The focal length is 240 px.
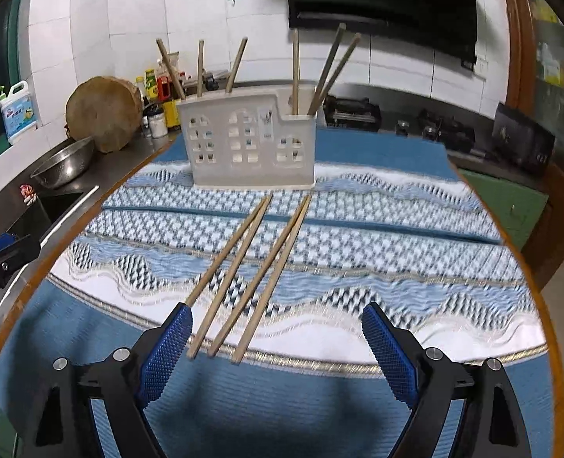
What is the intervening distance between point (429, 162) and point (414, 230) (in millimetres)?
254

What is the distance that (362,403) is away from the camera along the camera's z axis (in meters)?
0.134

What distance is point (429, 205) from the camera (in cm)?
31.0

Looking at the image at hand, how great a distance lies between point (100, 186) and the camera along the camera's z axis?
47.1 centimetres

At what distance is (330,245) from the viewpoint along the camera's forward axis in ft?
0.855

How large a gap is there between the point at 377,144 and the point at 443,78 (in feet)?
2.909

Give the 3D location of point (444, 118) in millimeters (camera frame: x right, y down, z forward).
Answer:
(703, -487, 785)

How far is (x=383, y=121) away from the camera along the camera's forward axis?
79.6 centimetres

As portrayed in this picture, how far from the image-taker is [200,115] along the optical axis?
0.939 ft

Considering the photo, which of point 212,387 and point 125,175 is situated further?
point 125,175

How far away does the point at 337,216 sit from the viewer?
29.7 cm

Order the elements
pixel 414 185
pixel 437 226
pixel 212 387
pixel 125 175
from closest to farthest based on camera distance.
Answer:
1. pixel 212 387
2. pixel 437 226
3. pixel 414 185
4. pixel 125 175

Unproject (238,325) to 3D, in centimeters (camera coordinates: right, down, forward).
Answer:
(-3.7, 8.2, 19.1)

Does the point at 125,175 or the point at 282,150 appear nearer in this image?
the point at 282,150

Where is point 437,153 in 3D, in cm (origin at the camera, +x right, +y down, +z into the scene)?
(35.4, -17.7, 44.6)

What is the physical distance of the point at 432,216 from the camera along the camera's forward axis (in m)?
0.289

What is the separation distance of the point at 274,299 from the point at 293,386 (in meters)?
0.081

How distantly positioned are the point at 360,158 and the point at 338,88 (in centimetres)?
74.6

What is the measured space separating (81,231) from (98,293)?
7.24 inches

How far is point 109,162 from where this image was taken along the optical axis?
60.6cm

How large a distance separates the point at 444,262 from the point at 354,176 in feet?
0.669

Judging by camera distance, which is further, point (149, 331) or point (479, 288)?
point (479, 288)

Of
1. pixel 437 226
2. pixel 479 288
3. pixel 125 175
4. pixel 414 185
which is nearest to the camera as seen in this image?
pixel 479 288
